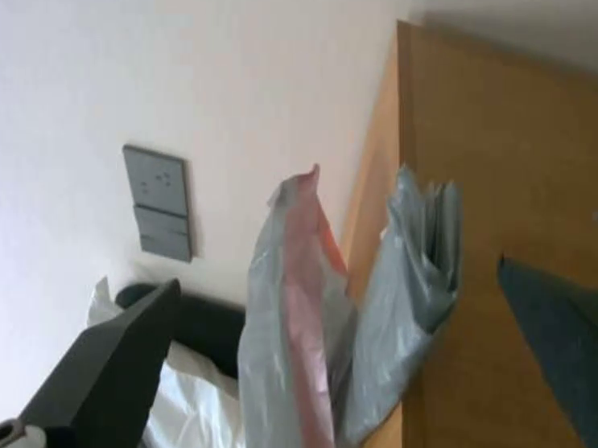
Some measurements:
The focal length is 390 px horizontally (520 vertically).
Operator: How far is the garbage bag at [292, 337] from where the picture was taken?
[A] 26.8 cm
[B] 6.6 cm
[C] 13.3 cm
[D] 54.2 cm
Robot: A
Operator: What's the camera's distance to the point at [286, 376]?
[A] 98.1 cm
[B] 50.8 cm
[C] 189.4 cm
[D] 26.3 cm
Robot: D
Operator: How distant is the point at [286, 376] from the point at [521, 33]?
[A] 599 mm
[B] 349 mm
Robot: B
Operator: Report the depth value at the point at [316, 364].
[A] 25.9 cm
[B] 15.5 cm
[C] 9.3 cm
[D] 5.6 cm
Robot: A
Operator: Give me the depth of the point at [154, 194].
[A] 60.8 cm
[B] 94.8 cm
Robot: A
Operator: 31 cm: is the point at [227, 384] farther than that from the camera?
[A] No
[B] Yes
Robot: B
